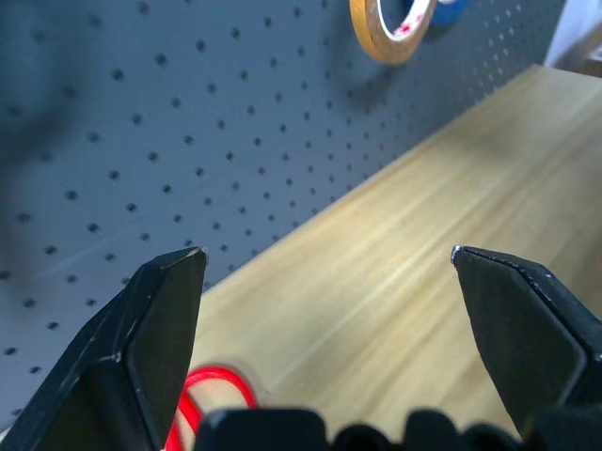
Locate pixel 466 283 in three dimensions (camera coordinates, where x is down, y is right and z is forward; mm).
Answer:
(15, 46, 102)

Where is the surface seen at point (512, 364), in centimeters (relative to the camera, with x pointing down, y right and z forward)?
(3.0, 4.6, 8.0)

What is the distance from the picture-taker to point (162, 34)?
18.8 centimetres

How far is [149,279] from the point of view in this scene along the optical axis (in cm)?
7.7

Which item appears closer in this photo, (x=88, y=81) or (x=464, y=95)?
(x=88, y=81)

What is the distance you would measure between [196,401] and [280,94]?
0.703ft

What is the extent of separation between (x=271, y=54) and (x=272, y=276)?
16.9cm

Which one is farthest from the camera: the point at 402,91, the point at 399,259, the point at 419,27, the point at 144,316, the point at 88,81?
the point at 402,91

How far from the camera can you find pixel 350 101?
31.3 cm

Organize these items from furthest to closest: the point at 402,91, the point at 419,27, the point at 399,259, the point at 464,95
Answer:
the point at 464,95 → the point at 402,91 → the point at 399,259 → the point at 419,27

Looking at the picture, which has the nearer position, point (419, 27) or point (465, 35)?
point (419, 27)

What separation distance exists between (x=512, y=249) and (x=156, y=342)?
1.039 feet

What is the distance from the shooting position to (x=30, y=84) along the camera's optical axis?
16.1cm

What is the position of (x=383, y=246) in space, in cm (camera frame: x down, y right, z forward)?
(1.6, 7.2, 32.4)

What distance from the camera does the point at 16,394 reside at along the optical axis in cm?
23.2

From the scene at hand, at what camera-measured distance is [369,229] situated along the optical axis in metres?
0.340

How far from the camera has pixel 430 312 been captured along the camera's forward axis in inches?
10.79

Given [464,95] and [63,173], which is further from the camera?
[464,95]

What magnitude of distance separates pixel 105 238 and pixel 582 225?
15.00 inches

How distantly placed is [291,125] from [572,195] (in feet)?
0.925

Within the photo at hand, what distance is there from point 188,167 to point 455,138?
32.9cm

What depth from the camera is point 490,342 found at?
0.088m

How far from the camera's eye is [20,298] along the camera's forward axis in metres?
0.205
